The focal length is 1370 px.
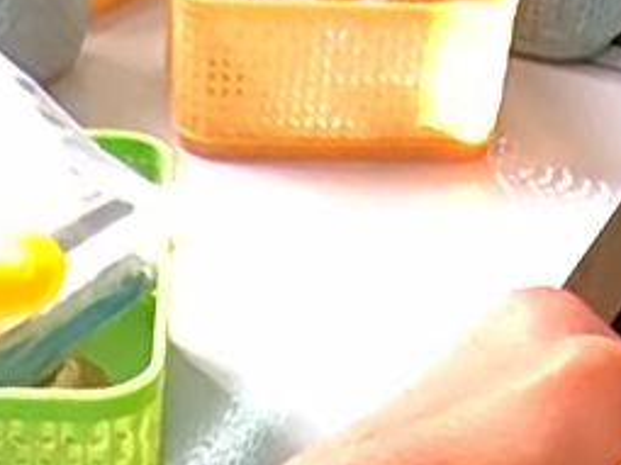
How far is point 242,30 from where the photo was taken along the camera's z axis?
1.643 feet

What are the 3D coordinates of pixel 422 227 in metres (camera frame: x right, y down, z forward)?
(0.043, -0.002, 0.525)

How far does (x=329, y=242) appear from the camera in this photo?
1.737 feet

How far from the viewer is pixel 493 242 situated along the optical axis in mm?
524

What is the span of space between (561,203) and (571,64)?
132 millimetres

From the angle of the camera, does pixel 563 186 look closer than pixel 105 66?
Yes

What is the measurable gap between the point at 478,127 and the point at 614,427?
38.3 centimetres

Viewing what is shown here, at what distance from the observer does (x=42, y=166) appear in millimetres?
350

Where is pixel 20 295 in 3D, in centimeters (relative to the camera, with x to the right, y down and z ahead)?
(-6.6, 1.4, 31.1)

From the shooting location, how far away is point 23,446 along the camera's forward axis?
0.288 m

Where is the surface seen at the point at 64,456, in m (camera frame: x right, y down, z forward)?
(-0.052, 0.048, 0.291)

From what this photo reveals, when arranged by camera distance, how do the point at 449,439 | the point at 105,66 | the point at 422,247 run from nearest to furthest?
the point at 449,439 < the point at 422,247 < the point at 105,66

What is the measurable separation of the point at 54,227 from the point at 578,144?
0.284 m

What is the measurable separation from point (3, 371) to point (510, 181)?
0.881 feet

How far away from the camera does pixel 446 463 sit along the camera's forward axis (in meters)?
0.157

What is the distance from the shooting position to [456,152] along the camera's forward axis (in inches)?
21.02

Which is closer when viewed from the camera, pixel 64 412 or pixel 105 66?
pixel 64 412

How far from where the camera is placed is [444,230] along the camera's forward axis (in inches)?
20.66

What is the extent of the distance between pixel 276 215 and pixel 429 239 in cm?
6.0

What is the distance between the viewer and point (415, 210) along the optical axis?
1.718ft

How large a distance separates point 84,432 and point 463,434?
14.5 cm

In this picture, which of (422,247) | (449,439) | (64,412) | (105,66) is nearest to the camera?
(449,439)

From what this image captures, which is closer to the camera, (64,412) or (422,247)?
(64,412)
